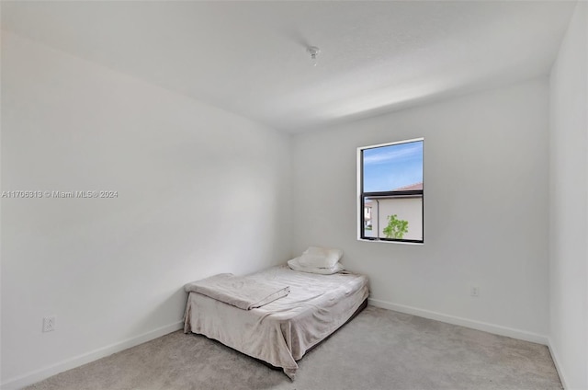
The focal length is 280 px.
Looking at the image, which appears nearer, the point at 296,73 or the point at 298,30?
the point at 298,30

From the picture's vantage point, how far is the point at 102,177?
7.86 ft

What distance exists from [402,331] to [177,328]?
2.31 m

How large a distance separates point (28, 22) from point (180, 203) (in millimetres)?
1752

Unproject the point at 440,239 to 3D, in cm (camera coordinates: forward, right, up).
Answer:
(307, 164, -50)

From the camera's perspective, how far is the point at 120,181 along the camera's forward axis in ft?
8.23

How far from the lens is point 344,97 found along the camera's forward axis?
3.00 meters

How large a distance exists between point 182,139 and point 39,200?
132 cm

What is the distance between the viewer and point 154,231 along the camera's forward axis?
2715 millimetres

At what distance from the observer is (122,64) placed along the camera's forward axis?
7.70ft

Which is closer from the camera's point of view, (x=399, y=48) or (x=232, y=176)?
(x=399, y=48)

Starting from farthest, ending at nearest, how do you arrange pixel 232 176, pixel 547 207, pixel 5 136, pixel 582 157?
pixel 232 176
pixel 547 207
pixel 5 136
pixel 582 157

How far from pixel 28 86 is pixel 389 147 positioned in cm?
359

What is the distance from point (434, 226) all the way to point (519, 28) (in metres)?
1.95

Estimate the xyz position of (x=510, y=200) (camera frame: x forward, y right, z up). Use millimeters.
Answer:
(2689, 2112, -58)

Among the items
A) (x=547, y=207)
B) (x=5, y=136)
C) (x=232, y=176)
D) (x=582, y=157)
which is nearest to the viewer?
(x=582, y=157)

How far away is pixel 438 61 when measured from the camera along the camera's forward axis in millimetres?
2268

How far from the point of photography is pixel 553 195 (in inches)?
92.0

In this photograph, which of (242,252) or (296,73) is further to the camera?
(242,252)

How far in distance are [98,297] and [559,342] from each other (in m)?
3.68

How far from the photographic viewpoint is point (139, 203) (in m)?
2.62

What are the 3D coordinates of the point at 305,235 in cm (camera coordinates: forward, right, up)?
(430, 18, -64)

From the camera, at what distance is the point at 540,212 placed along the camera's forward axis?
255 cm
